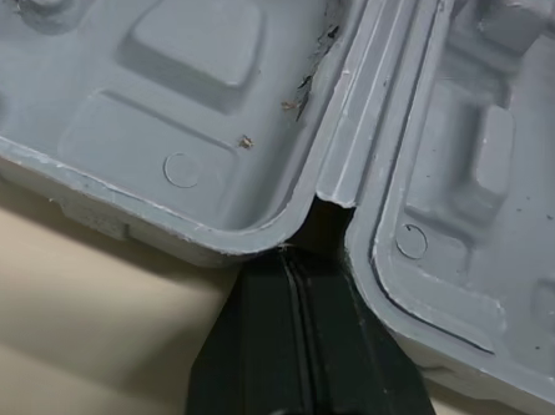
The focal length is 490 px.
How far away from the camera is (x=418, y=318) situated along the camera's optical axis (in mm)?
79

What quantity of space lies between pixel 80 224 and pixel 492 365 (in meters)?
0.073

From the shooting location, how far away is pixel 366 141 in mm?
93

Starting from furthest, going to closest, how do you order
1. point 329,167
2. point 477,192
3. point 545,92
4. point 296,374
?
point 545,92, point 477,192, point 329,167, point 296,374

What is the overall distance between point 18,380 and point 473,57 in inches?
4.86

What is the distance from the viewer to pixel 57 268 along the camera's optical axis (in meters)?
0.080

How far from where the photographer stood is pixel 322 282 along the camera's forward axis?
7.9 cm

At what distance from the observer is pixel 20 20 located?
0.094 m

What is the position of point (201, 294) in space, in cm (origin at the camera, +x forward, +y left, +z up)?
(8.5, 1.3, -1.5)

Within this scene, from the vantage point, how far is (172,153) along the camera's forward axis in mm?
91

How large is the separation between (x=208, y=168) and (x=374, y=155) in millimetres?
31

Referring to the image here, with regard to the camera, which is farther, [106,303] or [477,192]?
[477,192]

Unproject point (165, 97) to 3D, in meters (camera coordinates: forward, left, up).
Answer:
(0.095, 0.022, 0.021)

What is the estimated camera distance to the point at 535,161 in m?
0.121

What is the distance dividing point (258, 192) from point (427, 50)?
0.170 ft

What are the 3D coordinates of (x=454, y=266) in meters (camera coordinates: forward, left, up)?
(0.101, -0.036, -0.012)

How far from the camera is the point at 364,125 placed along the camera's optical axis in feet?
0.314

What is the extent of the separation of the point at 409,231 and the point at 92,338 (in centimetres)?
6.3

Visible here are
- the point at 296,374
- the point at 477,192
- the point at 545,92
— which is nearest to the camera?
the point at 296,374

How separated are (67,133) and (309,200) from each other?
46 millimetres

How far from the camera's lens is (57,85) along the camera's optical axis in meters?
0.092

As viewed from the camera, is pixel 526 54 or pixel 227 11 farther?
pixel 526 54
